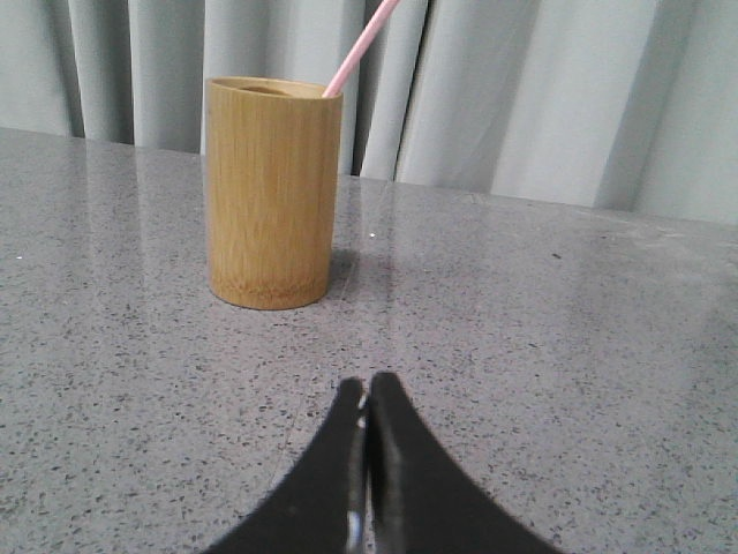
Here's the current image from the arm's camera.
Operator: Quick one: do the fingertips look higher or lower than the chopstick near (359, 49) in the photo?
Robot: lower
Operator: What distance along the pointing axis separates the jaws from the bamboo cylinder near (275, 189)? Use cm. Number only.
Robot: 21.1
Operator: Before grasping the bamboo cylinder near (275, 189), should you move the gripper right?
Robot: no
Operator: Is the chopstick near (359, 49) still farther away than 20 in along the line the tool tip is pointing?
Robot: no
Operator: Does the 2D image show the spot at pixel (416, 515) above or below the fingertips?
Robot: below
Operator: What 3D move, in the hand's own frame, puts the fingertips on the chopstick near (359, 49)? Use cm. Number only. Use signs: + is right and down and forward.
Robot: (-0.9, -7.1, 25.7)
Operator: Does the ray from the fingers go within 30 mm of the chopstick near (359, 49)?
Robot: no
